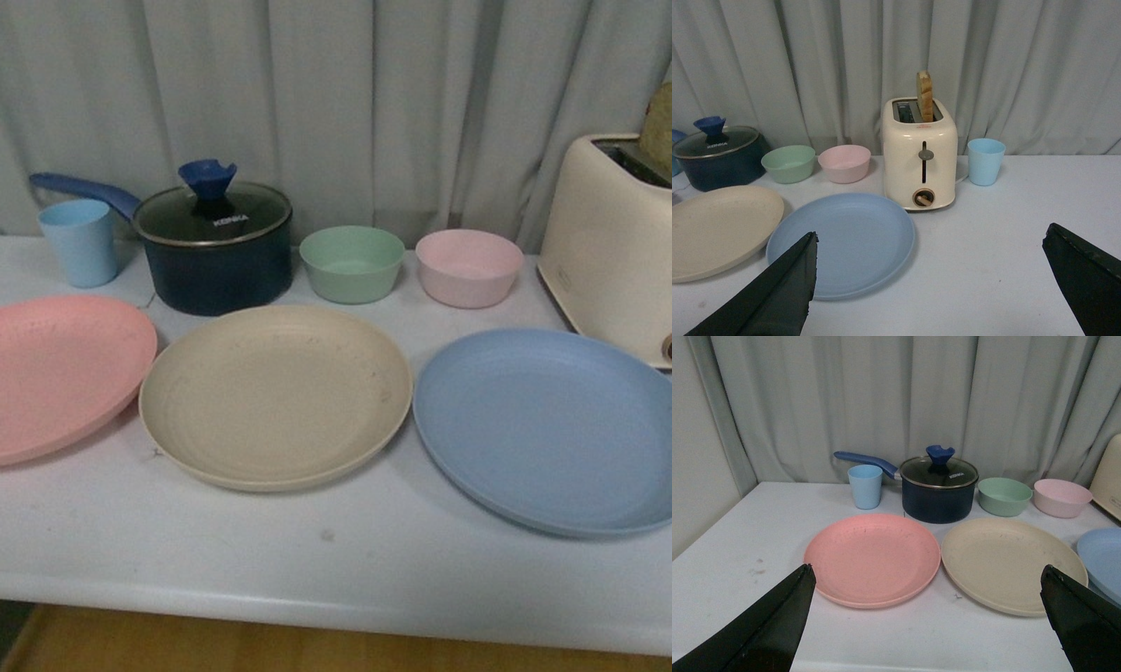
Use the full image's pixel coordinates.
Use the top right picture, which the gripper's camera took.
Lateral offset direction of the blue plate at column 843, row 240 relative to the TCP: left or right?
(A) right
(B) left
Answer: B
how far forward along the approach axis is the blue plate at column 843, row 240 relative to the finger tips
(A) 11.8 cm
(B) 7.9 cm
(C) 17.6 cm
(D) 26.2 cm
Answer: D
